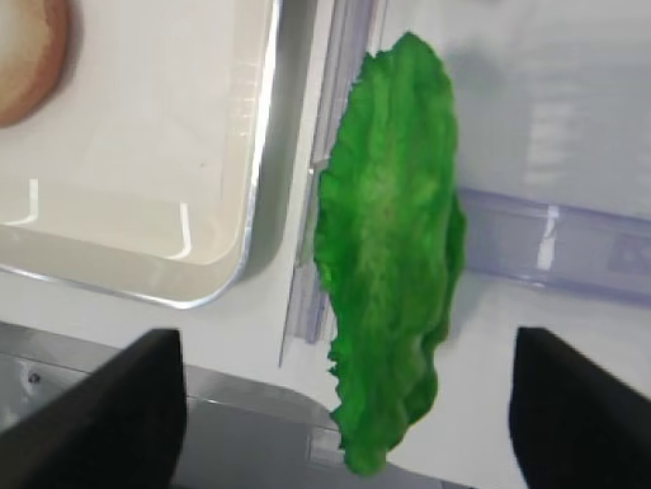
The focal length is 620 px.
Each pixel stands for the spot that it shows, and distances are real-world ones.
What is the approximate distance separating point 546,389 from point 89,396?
72 millimetres

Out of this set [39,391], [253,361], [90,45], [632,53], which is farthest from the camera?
[39,391]

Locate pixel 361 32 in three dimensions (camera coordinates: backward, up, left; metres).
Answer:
(-0.237, 0.081, -0.014)

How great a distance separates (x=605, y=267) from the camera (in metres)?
0.24

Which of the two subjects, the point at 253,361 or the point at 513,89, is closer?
the point at 513,89

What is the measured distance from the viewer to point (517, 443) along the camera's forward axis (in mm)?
117

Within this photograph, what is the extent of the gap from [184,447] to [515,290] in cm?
41.1

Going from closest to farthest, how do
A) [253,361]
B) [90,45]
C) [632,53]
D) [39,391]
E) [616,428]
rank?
[616,428]
[632,53]
[90,45]
[253,361]
[39,391]

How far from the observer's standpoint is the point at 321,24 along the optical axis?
23.9 cm

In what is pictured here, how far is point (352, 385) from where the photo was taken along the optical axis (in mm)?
185

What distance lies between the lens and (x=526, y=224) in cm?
24.2

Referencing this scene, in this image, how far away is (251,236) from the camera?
0.27 metres

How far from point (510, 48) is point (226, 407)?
0.42 meters

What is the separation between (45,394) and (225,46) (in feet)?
1.46

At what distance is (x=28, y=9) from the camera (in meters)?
0.24

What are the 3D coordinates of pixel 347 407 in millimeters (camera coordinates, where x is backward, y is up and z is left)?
(-182, -48, -6)

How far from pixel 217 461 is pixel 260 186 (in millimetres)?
387

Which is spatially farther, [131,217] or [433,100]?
[131,217]

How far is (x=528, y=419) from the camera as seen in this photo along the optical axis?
0.363ft

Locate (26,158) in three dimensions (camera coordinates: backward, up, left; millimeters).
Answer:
(-272, 37, 128)

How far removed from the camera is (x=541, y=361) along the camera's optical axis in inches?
4.07

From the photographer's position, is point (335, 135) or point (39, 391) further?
point (39, 391)

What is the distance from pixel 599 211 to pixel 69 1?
0.737 ft
